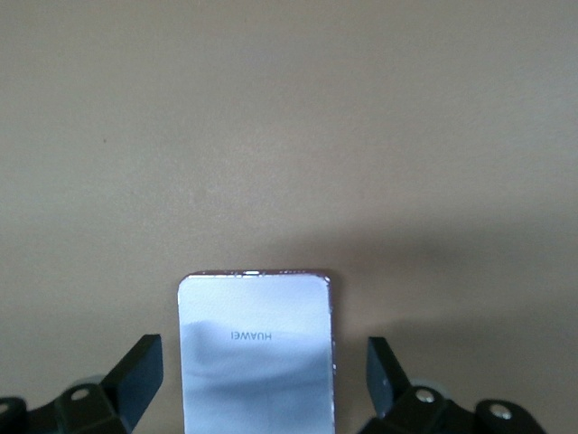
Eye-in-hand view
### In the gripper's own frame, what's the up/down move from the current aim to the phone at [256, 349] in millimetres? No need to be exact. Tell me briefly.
I'd say 3 mm down.

